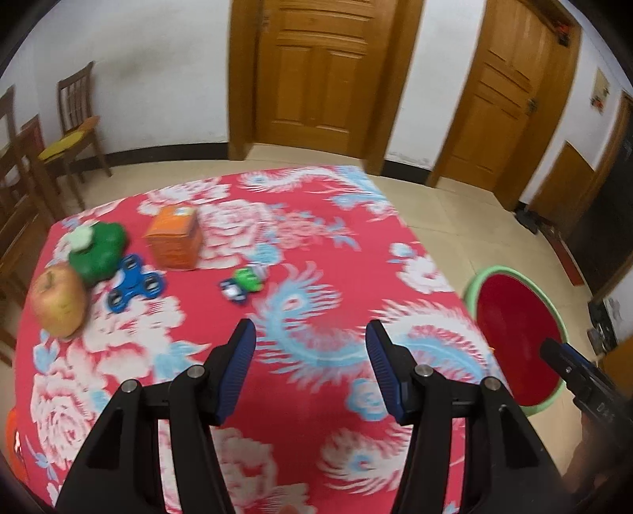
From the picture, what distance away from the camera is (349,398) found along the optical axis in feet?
0.544

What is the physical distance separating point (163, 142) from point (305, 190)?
5.092 feet

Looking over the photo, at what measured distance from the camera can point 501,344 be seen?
384 mm

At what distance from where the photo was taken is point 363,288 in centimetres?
23.4

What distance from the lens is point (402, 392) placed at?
70 mm

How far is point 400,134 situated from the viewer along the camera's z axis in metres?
1.253

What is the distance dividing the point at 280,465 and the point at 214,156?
1.640 meters

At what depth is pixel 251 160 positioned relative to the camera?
1.431m

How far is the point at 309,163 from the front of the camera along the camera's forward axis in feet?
4.826

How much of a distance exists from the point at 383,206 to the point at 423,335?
192mm

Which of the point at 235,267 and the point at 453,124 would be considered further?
the point at 453,124

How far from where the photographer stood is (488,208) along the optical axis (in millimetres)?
1509

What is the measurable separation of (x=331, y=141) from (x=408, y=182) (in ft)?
1.955

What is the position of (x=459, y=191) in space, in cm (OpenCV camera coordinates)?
(111.3, -53.4, 156.8)

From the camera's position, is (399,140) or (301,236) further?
(399,140)

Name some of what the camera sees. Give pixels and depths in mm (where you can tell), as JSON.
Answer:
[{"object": "blue fidget spinner", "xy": [136, 282], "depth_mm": 195}, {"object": "small green toy", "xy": [245, 281], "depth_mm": 206}, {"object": "apple", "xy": [59, 300]}, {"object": "orange box", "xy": [173, 235], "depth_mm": 187}, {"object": "red flowered tablecloth", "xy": [316, 245], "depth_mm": 264}]

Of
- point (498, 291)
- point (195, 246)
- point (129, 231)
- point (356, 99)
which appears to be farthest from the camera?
point (356, 99)

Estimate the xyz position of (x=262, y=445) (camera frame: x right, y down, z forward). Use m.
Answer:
(-0.036, 0.132, 0.135)
